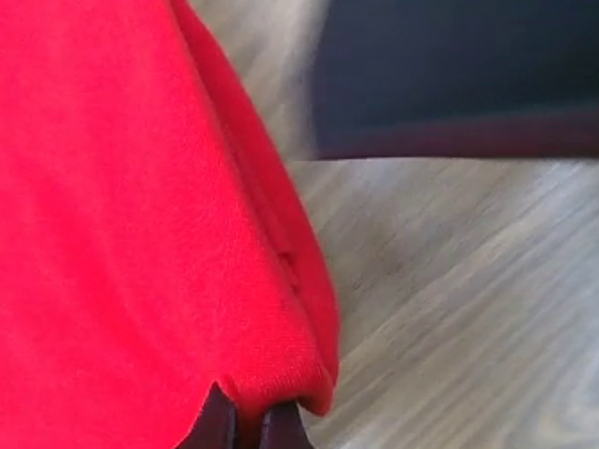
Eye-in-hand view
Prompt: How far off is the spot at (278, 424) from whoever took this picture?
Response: 4 inches

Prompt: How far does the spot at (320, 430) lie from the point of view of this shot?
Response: 8 inches

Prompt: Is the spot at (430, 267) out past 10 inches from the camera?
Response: no

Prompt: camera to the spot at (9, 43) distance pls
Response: 8 inches

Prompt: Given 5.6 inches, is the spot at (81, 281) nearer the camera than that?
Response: no

